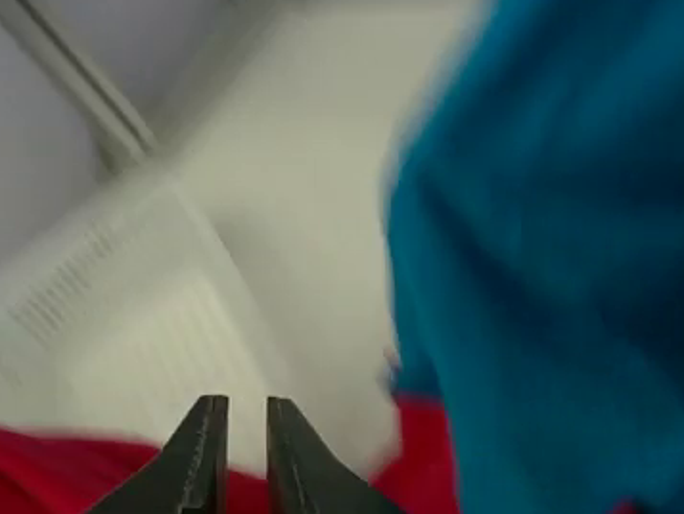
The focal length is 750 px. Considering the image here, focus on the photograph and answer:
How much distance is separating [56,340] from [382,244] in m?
0.331

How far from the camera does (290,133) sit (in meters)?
0.813

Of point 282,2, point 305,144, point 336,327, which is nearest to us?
point 336,327

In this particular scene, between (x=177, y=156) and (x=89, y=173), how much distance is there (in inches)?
4.07

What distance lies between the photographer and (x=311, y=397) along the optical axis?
1.955 feet

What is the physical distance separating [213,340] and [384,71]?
0.341 metres

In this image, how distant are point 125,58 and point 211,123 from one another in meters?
0.131

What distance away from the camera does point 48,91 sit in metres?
0.780

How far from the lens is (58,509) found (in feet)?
0.628

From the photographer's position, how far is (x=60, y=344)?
0.714 m

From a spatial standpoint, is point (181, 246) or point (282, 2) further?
point (282, 2)

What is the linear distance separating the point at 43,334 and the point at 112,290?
82 millimetres

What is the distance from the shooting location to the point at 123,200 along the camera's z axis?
0.676m

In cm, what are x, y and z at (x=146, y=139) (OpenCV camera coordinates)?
(-21.8, -13.1, 82.9)

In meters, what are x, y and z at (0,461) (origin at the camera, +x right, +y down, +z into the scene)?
(-0.097, 0.058, 0.200)

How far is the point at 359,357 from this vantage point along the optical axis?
1.975 feet

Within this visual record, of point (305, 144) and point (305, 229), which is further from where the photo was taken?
point (305, 144)

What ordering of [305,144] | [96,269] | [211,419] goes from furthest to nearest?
[305,144]
[96,269]
[211,419]

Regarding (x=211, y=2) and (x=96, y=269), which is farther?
(x=211, y=2)

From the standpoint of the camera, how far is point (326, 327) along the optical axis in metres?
0.635

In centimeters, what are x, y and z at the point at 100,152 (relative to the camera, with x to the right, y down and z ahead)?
(-27.4, -11.9, 83.8)

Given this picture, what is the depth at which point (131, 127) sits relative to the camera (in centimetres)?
81.1

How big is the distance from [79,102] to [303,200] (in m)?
0.258
